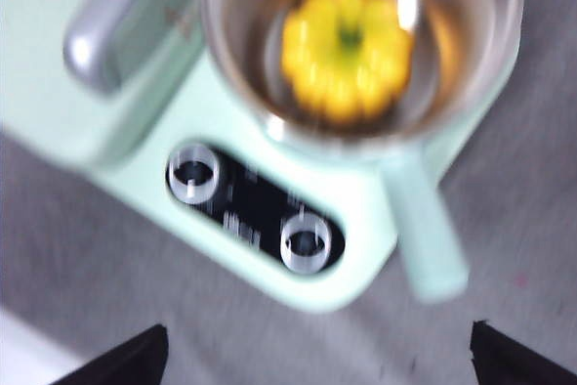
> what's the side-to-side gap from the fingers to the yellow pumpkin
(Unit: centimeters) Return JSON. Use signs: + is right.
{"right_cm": 1.6}
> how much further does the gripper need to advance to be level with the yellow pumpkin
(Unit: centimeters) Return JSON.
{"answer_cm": 15.7}
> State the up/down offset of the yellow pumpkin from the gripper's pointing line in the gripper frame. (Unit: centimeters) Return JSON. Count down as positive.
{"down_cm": -7.5}
